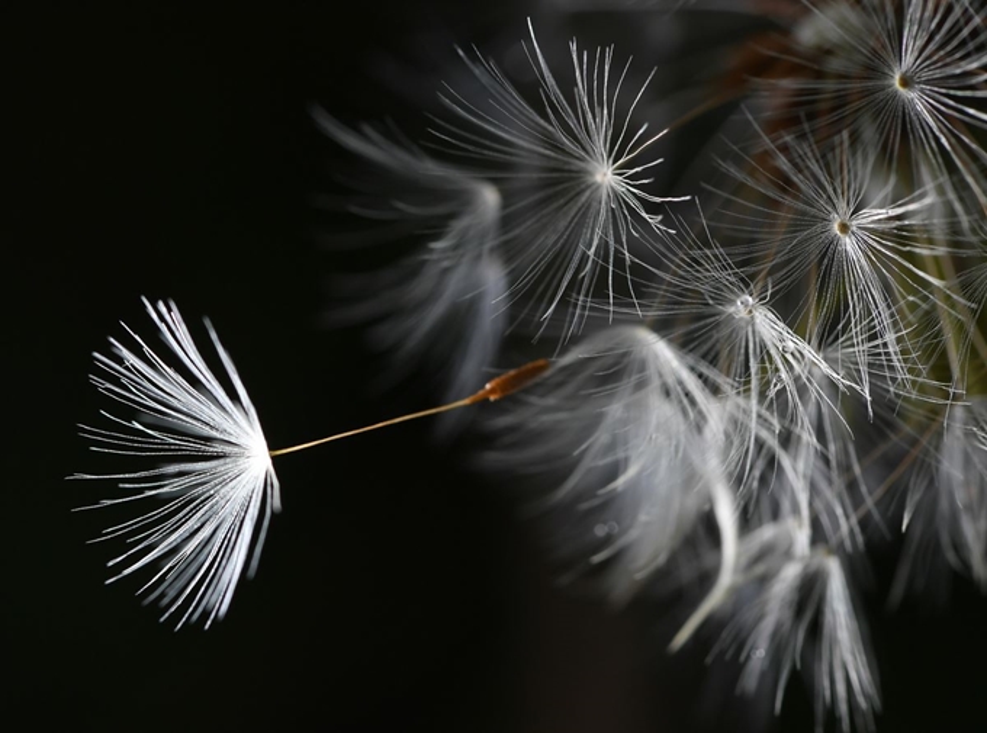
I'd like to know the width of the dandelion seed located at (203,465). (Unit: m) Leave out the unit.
0.009
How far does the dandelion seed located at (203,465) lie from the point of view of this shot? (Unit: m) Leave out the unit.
0.048
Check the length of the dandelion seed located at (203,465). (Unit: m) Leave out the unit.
0.016
